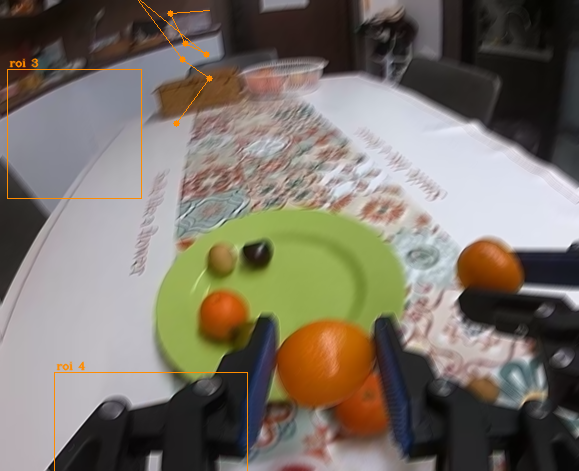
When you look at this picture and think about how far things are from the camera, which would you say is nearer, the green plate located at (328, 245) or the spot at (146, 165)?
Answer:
the green plate located at (328, 245)
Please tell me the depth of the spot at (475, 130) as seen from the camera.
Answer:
around 56.1cm
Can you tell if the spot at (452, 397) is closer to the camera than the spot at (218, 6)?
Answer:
yes
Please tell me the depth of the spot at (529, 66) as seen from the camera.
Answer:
around 167.8cm
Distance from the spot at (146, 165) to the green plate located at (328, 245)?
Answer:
around 46.2cm
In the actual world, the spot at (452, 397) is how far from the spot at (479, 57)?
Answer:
around 217.5cm
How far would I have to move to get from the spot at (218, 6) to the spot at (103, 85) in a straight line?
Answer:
around 85.2cm
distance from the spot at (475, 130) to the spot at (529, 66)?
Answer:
around 202.4cm
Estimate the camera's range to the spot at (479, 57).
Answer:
around 155.2cm
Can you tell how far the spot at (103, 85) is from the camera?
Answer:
around 154.8cm
